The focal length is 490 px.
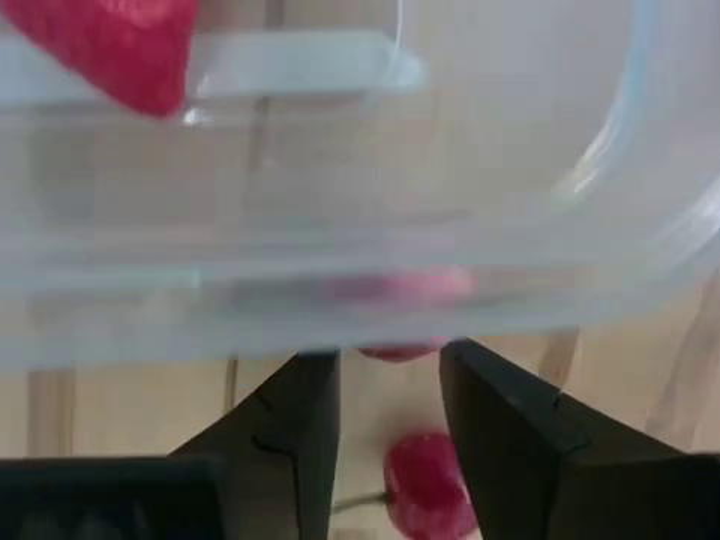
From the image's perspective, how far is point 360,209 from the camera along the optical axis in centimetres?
10.9

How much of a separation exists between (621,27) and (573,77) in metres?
0.015

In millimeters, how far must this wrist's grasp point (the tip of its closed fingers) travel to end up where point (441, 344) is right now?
14

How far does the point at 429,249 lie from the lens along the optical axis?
0.114 m

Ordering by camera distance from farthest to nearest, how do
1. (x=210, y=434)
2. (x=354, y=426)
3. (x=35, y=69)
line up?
1. (x=354, y=426)
2. (x=35, y=69)
3. (x=210, y=434)

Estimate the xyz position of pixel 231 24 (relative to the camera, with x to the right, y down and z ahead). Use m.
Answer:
(-0.026, -0.050, 0.099)

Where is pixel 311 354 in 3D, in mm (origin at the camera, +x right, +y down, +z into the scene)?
(-9, 16, 91)

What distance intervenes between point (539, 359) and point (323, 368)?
67mm

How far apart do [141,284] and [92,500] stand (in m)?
0.077

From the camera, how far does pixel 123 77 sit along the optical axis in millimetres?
78

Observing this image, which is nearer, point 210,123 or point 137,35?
point 137,35

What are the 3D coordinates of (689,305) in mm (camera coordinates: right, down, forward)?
(87, 9, 129)

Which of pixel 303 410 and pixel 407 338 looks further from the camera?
pixel 407 338

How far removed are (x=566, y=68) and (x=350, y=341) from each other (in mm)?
79

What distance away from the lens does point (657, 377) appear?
0.133 metres

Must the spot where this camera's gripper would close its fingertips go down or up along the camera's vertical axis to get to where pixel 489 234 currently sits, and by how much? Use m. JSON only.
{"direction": "up", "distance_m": 0.026}

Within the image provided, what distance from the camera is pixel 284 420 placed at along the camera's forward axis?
6.6cm

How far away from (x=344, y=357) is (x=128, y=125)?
0.227ft

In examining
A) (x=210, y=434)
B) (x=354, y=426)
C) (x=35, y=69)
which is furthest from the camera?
(x=354, y=426)

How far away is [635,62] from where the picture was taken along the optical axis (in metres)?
0.112

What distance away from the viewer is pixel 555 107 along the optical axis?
111 millimetres

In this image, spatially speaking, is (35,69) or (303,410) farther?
(35,69)

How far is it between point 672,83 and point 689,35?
0.011m

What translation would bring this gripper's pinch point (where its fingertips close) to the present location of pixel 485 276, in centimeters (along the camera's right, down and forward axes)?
(2.0, -1.6, 0.8)

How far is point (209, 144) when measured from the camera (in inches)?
4.03

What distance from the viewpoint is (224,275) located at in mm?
108

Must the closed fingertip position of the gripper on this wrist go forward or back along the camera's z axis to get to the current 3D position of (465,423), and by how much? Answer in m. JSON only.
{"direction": "back", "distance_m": 0.018}
